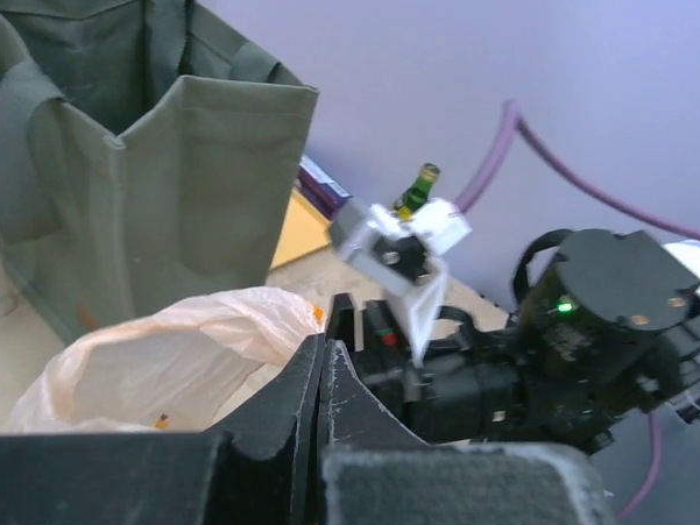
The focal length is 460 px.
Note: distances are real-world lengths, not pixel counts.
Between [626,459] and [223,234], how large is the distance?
2.025 feet

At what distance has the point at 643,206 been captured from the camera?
0.643 metres

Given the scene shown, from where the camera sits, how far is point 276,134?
0.391m

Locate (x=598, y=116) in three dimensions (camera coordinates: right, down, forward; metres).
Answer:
(0.339, -0.198, 0.618)

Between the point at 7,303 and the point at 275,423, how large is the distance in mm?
512

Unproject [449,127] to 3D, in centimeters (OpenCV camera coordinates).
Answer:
(15.6, -21.2, 71.8)

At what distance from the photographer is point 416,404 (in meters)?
0.214

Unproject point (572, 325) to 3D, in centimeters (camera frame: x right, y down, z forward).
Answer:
(9.5, 2.7, 19.2)

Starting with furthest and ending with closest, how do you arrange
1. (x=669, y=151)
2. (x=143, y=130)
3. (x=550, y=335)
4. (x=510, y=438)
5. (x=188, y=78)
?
(x=669, y=151), (x=188, y=78), (x=143, y=130), (x=510, y=438), (x=550, y=335)

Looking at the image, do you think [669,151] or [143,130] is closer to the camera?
[143,130]

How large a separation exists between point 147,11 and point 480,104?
1.508 ft

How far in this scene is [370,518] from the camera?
3.0 centimetres

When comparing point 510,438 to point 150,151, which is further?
point 150,151

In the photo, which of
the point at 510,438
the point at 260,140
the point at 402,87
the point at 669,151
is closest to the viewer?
the point at 510,438

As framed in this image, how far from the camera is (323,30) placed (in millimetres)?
739

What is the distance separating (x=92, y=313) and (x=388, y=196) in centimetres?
53.0

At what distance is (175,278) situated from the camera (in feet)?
1.499

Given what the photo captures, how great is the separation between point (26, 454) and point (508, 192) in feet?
2.466

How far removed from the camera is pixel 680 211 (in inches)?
24.58

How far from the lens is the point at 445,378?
0.773 ft

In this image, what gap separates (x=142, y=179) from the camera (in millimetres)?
308

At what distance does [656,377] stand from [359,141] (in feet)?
2.076

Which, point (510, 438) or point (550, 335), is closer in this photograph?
point (550, 335)
